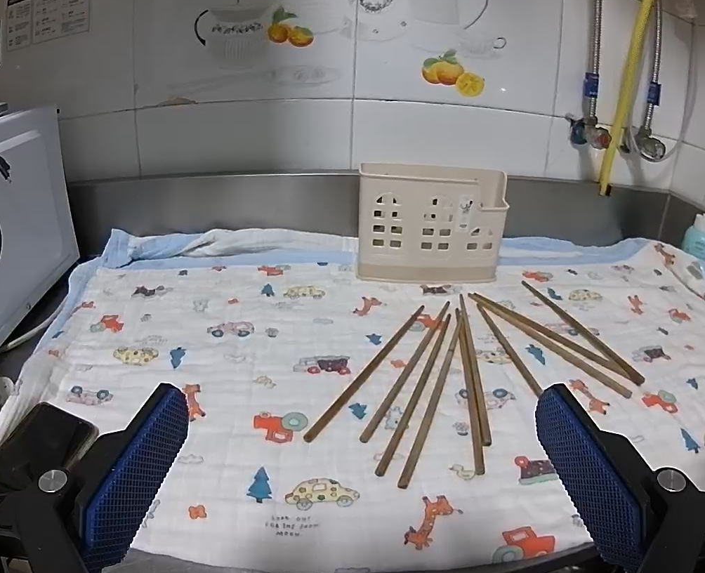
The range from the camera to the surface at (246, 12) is 51 cm.
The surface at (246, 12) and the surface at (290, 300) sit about 41 cm from each other.
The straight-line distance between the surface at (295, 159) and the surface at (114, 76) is 32 cm.
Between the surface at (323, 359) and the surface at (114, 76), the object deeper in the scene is the surface at (114, 76).
